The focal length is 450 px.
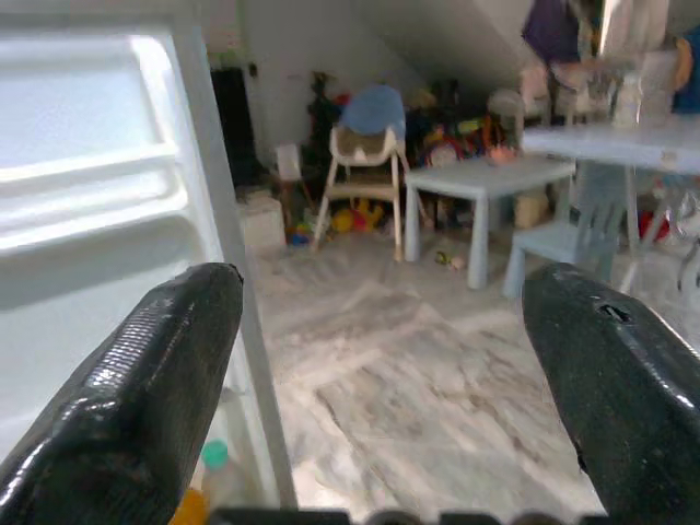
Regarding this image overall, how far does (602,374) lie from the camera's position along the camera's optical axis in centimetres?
7.1

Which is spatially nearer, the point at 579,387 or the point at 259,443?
the point at 579,387

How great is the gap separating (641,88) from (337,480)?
50.35 inches

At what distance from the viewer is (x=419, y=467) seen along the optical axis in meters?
1.095

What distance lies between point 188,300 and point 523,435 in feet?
4.146

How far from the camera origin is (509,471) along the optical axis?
3.502ft

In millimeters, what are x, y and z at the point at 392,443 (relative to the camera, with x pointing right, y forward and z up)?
(97, 1165, -476)

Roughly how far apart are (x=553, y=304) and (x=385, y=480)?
1.110 metres

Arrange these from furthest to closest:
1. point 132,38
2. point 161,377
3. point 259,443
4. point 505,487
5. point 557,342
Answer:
point 505,487, point 259,443, point 132,38, point 557,342, point 161,377

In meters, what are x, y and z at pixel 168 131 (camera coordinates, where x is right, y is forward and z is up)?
(-0.180, 0.434, 0.124)

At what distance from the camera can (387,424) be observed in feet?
4.006

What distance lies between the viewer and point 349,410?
4.218 ft

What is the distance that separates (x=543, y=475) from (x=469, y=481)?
174 millimetres

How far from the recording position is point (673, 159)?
0.965m

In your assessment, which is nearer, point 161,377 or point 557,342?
point 161,377

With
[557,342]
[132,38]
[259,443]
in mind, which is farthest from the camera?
[259,443]

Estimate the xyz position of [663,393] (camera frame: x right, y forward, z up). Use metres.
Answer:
(0.042, 0.061, -0.018)

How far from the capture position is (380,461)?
111.9 cm

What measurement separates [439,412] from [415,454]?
16.3cm

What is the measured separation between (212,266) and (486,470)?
3.800 feet

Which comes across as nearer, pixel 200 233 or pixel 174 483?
pixel 174 483

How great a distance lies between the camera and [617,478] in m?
0.070

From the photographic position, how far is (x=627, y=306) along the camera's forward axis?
3.00 inches
